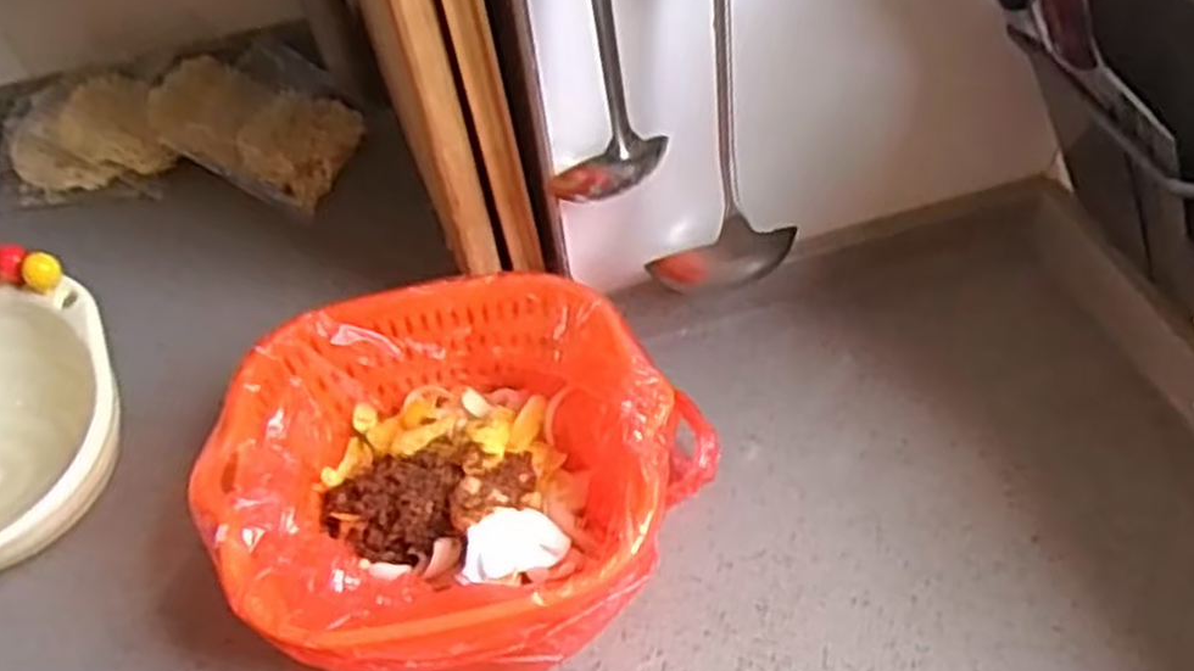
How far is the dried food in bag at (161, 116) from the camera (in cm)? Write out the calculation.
Opposite edges: (8, 114), (366, 132)
Real size: about 29.3 cm
Size in the image = sqrt((366 - 8)^2 + (132 - 114)^2) = 358 px
Focal length: about 960 px
Depth = focal length * real size / size in the image = 960 * 29.3 / 358 = 78.6 cm
